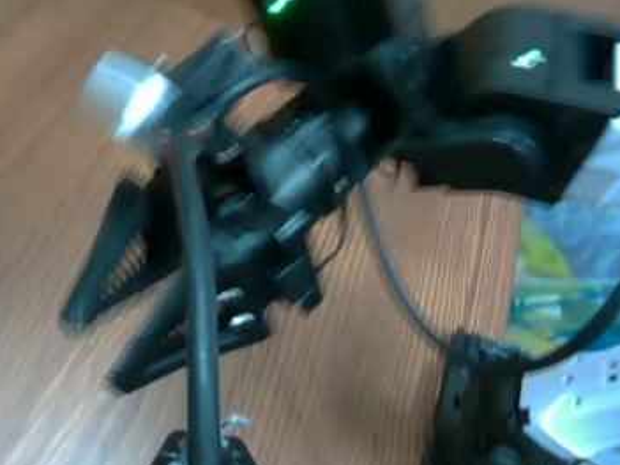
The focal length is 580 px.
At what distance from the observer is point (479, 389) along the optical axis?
0.51m

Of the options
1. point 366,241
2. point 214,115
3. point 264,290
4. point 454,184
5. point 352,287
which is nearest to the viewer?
point 214,115

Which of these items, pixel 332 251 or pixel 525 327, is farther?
pixel 525 327

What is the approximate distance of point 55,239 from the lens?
0.63 meters

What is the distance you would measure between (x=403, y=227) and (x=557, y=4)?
0.35m

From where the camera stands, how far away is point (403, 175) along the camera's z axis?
0.84 meters

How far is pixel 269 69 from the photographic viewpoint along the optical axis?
26.7 cm

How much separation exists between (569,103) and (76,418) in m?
0.48

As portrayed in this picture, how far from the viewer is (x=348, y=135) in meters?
0.29

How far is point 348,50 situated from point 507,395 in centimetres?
32.2

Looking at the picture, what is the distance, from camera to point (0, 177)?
0.66 metres

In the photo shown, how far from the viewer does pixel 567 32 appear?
27.9cm

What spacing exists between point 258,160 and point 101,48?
0.70 m

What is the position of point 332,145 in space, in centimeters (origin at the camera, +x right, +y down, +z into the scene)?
(1.0, -4.1, 28.3)

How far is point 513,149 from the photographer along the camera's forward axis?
0.26 m

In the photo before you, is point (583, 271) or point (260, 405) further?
point (583, 271)

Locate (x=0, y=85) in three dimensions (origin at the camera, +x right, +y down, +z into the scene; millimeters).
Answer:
(-432, -208, 754)

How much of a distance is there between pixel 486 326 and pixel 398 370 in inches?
5.38

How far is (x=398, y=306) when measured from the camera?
70.2cm

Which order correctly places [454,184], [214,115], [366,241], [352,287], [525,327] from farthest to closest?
[525,327]
[366,241]
[352,287]
[454,184]
[214,115]

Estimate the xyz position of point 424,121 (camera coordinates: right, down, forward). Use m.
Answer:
(0.050, -0.049, 0.271)

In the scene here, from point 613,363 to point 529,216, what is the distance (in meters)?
0.68

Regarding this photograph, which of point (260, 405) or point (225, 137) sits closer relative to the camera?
point (225, 137)
